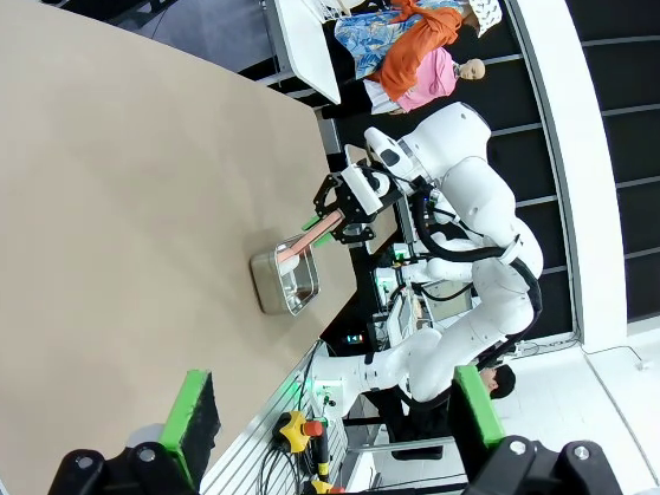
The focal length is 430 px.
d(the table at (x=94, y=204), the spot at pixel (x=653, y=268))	5384mm
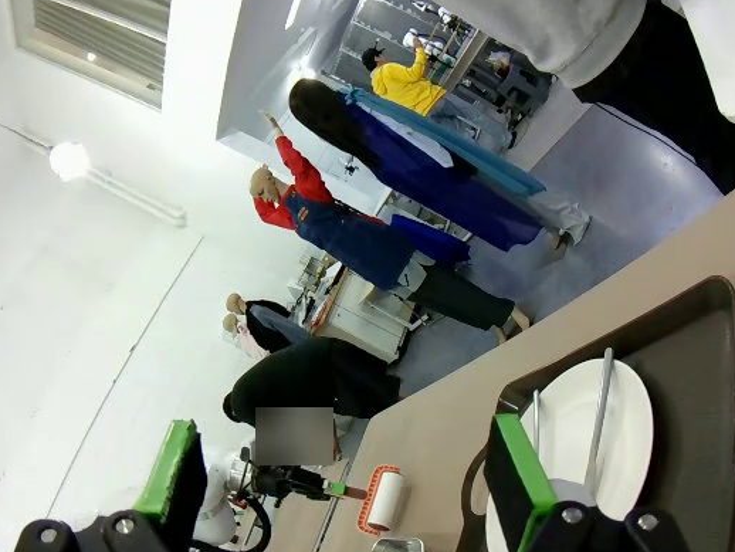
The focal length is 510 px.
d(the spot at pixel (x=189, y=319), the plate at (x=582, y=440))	4988mm
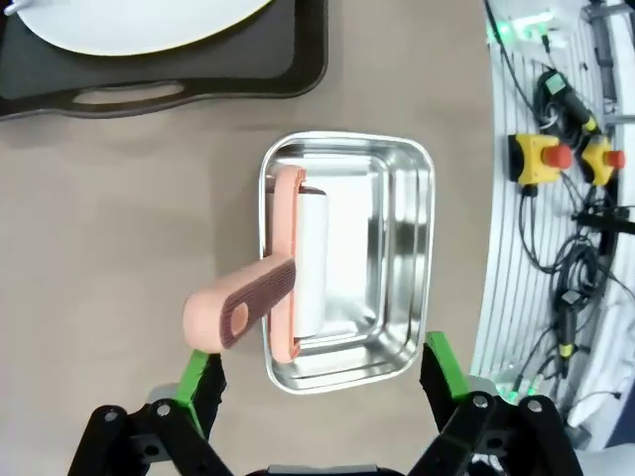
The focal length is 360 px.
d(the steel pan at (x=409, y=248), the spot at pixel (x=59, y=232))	276mm
